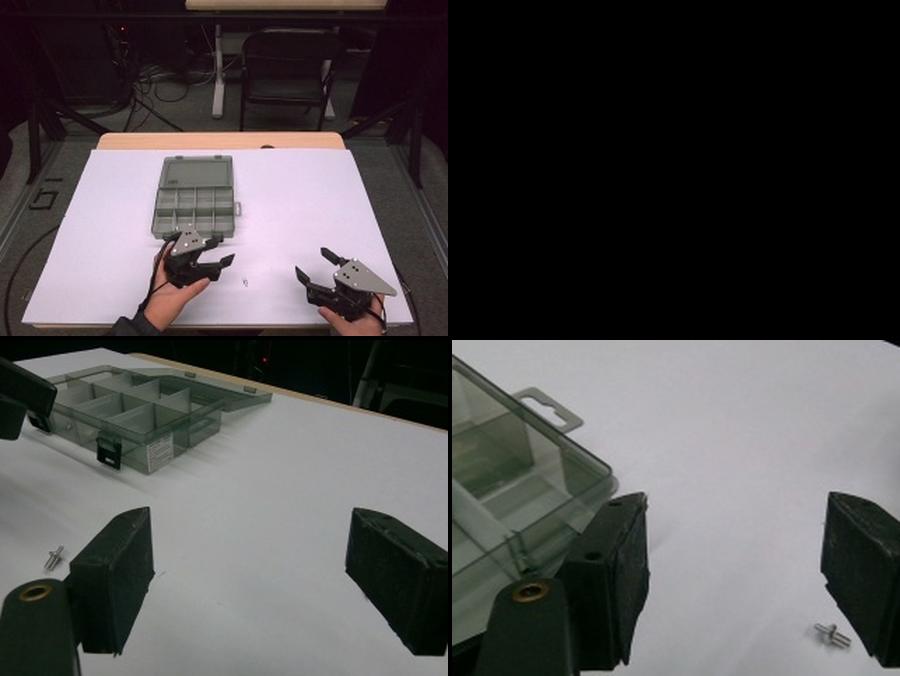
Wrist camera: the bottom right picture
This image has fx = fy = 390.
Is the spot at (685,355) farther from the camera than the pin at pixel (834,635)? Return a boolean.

True

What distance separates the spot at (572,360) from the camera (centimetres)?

30.5

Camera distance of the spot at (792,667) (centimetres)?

15.9

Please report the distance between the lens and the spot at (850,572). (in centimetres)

8.8

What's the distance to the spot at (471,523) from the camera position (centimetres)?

17.4

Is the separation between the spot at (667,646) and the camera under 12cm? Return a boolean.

False

